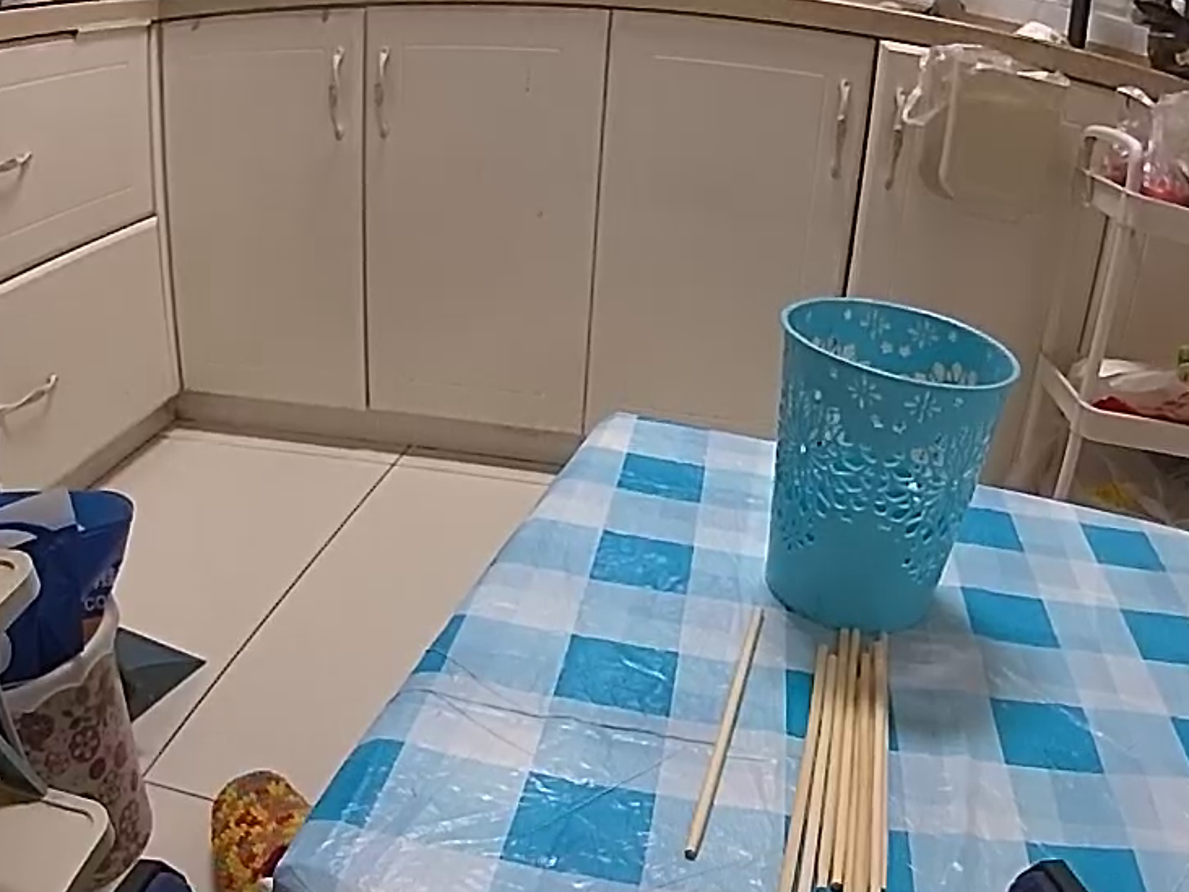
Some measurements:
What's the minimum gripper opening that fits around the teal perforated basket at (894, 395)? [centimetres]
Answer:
about 11 cm
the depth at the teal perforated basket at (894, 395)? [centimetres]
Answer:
about 46 cm
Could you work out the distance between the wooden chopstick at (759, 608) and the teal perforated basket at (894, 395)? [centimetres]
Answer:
about 15 cm
